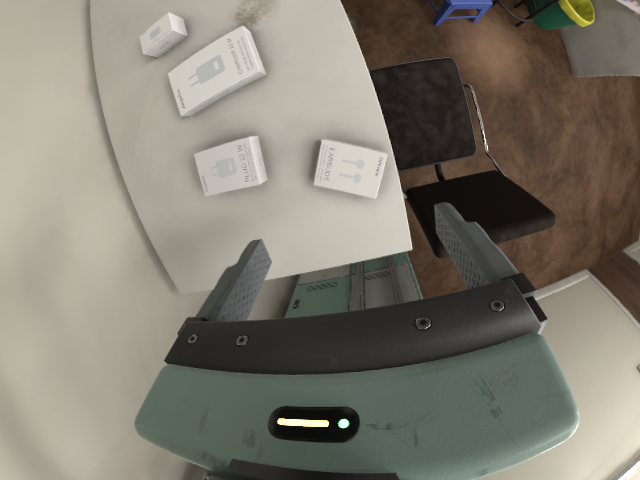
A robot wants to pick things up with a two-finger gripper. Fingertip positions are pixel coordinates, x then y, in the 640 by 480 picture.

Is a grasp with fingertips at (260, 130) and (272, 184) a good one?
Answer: No

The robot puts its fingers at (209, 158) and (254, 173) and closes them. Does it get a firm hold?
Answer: No

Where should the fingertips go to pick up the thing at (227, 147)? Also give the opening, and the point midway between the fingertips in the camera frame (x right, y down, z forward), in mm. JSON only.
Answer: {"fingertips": [[226, 137], [239, 192]], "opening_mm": 90, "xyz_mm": [-136, -116, 353]}

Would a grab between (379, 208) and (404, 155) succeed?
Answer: No

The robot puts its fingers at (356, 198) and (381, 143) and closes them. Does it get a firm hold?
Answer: Yes

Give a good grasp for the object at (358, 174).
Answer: [[343, 196], [356, 137]]

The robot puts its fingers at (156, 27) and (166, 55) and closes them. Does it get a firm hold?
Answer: Yes

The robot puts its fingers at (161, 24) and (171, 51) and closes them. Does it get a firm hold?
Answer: Yes

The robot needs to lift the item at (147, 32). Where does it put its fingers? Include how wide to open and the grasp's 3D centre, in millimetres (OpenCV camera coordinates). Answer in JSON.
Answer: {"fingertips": [[152, 58], [185, 19]], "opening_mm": 90, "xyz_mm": [-257, -340, 257]}

